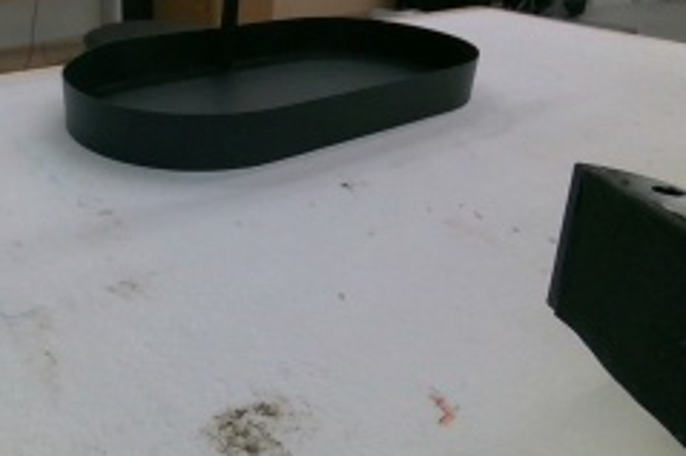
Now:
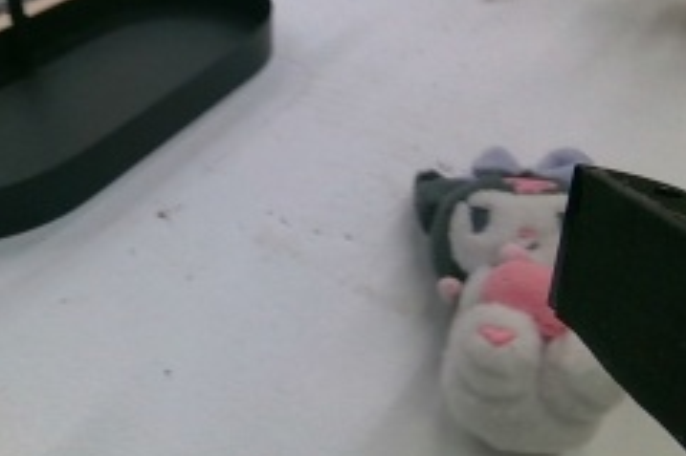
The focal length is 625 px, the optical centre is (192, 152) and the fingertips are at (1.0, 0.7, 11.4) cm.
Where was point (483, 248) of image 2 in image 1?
out of view
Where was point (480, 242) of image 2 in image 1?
out of view
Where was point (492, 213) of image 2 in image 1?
out of view
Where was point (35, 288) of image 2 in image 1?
[210, 209]
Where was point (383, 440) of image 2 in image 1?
[590, 406]
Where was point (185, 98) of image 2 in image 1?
[381, 101]
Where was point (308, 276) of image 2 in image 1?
[505, 259]
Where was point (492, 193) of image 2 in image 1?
out of view
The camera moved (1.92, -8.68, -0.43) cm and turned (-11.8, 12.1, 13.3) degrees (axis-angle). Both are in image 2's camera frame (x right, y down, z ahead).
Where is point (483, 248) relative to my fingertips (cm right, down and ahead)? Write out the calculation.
Same point in image 1: out of view, so can't triangulate
Depth ≈ 21.4 cm
Right of the camera = (x - centre x) × depth / focal length = (483 - 192) × 21.4 / 625 = 10.0 cm
Down from the camera = (y - centre y) × depth / focal length = (248 - 152) × 21.4 / 625 = 3.3 cm
Offset = (right, down, depth) - fingertips = (10.0, 3.3, 21.4) - (1.0, 0.7, 11.4) = (9.0, 2.6, 10.0) cm
Between the fingers? no
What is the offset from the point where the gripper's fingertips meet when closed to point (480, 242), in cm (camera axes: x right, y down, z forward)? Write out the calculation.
Same point in image 1: out of view, so can't triangulate
Depth ≈ 21.5 cm
Right of the camera = (x - centre x) × depth / focal length = (480 - 192) × 21.5 / 625 = 9.9 cm
Down from the camera = (y - centre y) × depth / focal length = (242 - 152) × 21.5 / 625 = 3.1 cm
Offset = (right, down, depth) - fingertips = (9.9, 3.1, 21.5) - (1.0, 0.7, 11.4) = (8.9, 2.4, 10.1) cm
Between the fingers? no
